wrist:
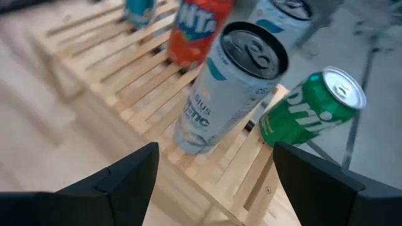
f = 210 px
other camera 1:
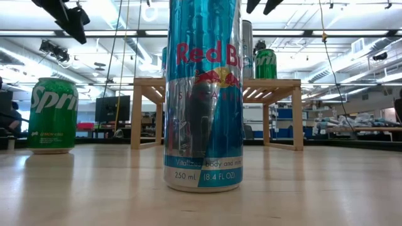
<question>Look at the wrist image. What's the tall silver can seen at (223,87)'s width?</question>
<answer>0.051 m</answer>
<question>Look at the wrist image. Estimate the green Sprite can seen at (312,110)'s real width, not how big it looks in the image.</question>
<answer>0.062 m</answer>
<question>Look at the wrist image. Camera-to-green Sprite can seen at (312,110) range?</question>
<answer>0.222 m</answer>
